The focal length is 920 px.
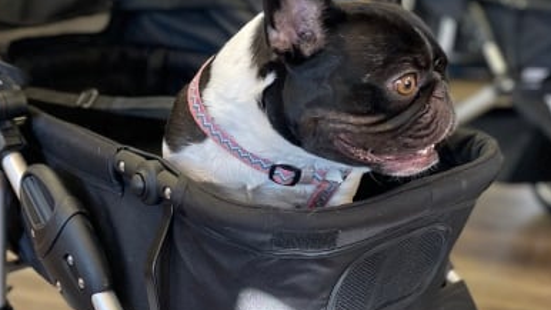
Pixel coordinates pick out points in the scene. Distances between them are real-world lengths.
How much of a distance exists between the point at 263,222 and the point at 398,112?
218 mm

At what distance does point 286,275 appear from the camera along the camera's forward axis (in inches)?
36.4

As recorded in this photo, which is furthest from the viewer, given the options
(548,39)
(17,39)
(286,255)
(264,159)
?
(548,39)

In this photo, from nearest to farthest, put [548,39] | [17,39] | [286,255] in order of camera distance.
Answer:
[286,255] < [17,39] < [548,39]

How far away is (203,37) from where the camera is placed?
1.59m

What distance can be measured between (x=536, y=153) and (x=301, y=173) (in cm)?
146

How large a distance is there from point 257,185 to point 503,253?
5.65ft

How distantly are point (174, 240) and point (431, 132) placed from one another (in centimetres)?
30

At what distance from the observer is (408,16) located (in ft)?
3.42

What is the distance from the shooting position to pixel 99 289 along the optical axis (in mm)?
1026

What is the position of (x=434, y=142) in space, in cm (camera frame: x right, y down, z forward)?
(17, -1, 101)

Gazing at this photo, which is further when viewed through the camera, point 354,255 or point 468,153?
point 468,153

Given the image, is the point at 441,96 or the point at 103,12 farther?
the point at 103,12

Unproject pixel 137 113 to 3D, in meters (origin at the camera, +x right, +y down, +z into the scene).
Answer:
(-0.21, -0.06, 1.42)

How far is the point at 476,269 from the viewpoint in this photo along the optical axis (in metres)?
2.55

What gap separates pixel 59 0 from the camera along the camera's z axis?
153cm

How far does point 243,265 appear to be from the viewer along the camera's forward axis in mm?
927

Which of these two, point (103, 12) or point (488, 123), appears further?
point (488, 123)

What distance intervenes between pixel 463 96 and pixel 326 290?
10.1 feet

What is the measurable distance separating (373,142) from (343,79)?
2.9 inches

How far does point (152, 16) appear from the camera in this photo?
163cm

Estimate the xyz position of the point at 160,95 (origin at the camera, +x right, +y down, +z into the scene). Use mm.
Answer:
(-201, -105, 1599)

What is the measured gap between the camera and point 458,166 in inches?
42.1
